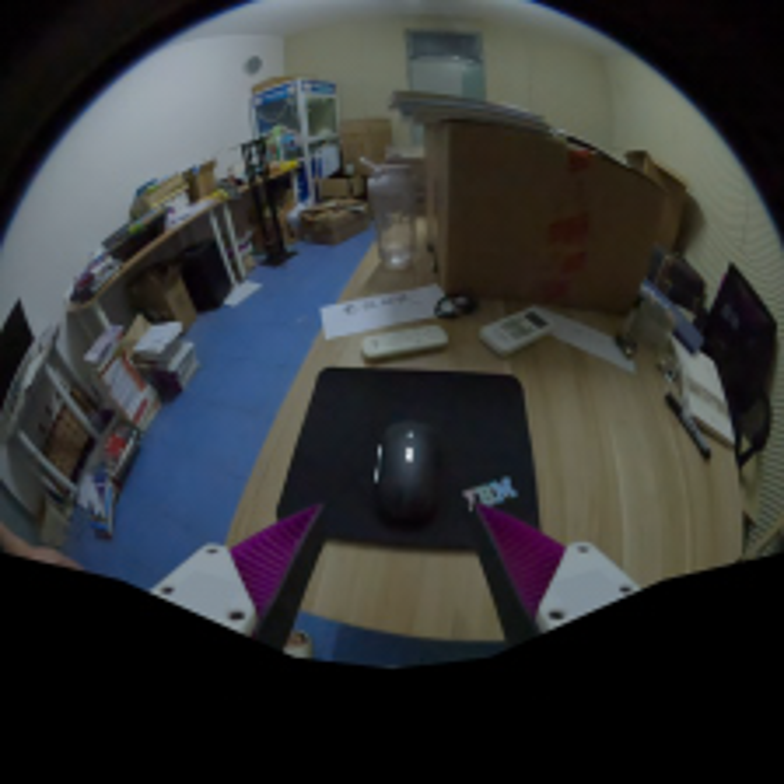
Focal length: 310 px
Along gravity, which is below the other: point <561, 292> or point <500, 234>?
Point <561, 292>
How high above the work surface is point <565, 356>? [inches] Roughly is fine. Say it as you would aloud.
Zero inches
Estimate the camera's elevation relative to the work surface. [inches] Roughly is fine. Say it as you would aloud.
Eleven inches
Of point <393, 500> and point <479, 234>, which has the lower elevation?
Point <393, 500>
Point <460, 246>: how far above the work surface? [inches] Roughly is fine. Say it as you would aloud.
Four inches
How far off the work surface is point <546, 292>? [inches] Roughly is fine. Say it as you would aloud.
One inch
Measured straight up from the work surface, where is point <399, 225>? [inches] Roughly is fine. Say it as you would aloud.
Four inches
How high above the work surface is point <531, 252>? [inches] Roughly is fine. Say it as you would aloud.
Four inches
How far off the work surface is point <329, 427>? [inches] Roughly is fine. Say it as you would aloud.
Zero inches
